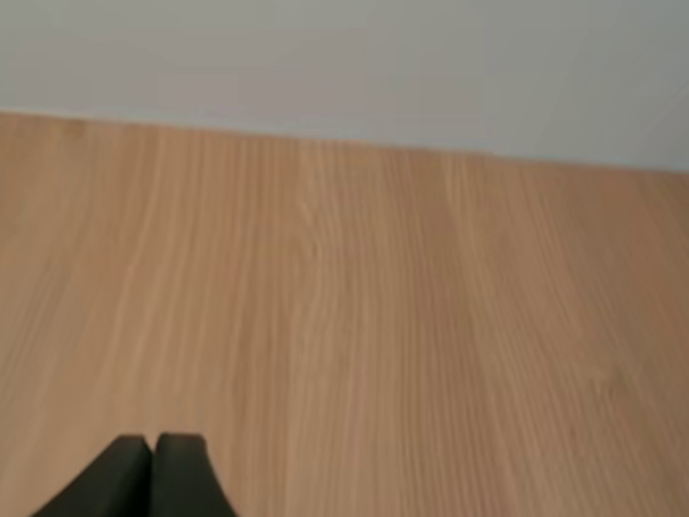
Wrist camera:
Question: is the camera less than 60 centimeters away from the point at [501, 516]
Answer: yes

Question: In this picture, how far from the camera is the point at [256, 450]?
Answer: 29.1 centimeters

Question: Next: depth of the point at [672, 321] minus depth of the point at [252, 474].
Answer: 9.3 centimeters

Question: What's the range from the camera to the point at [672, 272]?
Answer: 40.3 centimeters

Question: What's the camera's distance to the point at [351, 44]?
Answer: 41.1 centimeters

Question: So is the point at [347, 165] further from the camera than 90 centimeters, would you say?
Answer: no

